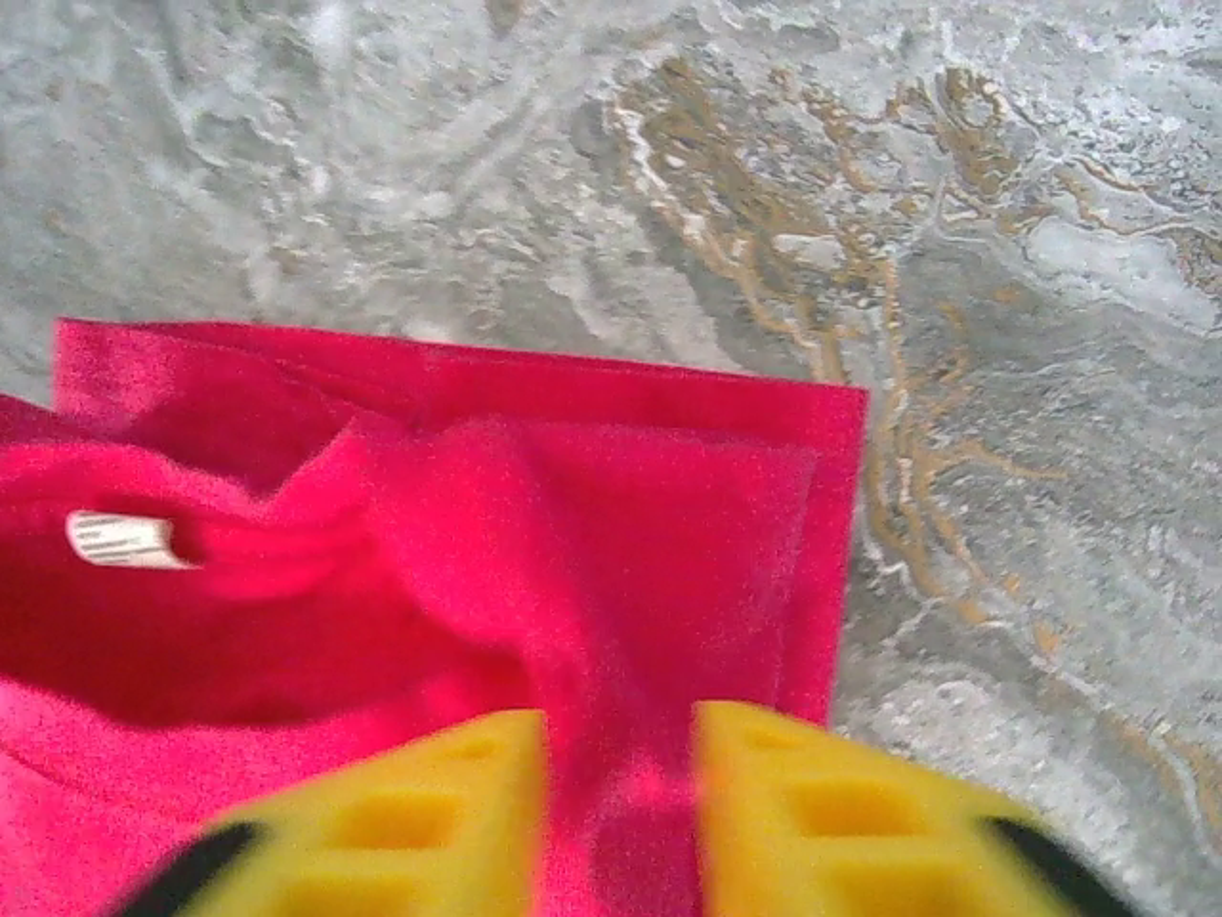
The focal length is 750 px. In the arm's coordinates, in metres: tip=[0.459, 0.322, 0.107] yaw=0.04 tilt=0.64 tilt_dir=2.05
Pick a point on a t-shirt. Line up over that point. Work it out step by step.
T-shirt: at (573, 516)
Where the gripper would land: (706, 672)
Error right in the image: about -0.026 m
Error up in the image: about 0.031 m
Image right, in the arm's axes = (cos(yaw), sin(yaw)) = (cos(0.04), sin(0.04)) = (0.999, 0.040)
Image up, in the arm's axes = (-sin(yaw), cos(yaw)) = (-0.040, 0.999)
Move = error right * image right + error up * image up = -0.026 * (0.999, 0.040) + 0.031 * (-0.040, 0.999) = (-0.027, 0.030) m
Goal = tip + move = (0.459, 0.322) + (-0.027, 0.030) = (0.432, 0.352) m
Length of the move = sqrt((-0.027)^2 + 0.030^2) = 0.040 m
Lined up to begin with (within 0.02 m)? 0.040 >= 0.02, so no
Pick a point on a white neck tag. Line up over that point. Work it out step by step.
White neck tag: at (126, 539)
Where the gripper would land: (706, 672)
Error right in the image: about -0.126 m
Error up in the image: about 0.029 m
Image right, in the arm's axes = (cos(yaw), sin(yaw)) = (cos(0.04), sin(0.04)) = (0.999, 0.040)
Image up, in the arm's axes = (-sin(yaw), cos(yaw)) = (-0.040, 0.999)
Move = error right * image right + error up * image up = -0.126 * (0.999, 0.040) + 0.029 * (-0.040, 0.999) = (-0.127, 0.024) m
Goal = tip + move = (0.459, 0.322) + (-0.127, 0.024) = (0.332, 0.346) m
Length of the move = sqrt((-0.127)^2 + 0.024^2) = 0.129 m
Lined up to begin with (within 0.02 m)? 0.129 >= 0.02, so no
